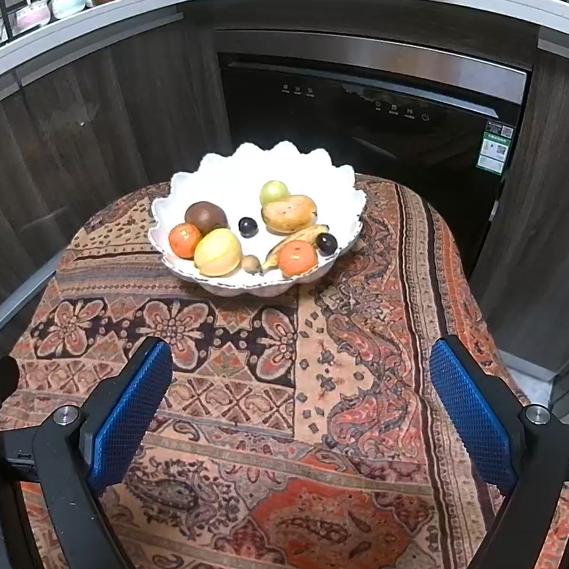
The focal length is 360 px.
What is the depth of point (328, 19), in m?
0.512
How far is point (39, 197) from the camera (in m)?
0.512
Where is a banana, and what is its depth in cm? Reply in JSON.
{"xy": [310, 233], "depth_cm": 46.2}
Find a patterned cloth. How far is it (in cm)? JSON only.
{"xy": [303, 461], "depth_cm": 28.6}
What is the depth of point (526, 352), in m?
0.714
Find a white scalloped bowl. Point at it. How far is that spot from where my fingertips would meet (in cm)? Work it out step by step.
Where the fingertips would meet: pixel (302, 338), depth ≈ 12.9 cm
White scalloped bowl: pixel (231, 182), depth ≈ 55.4 cm
Forward = object depth − fingertip depth = 55.4 − 12.9 = 42.5 cm
Right of the fingertips ≈ -10.8 cm
Down from the fingertips ≈ -12.4 cm
Straight-line distance = √(forward² + right² + down²) = √(42.5² + (-10.8)² + (-12.4)²) = 45.6 cm
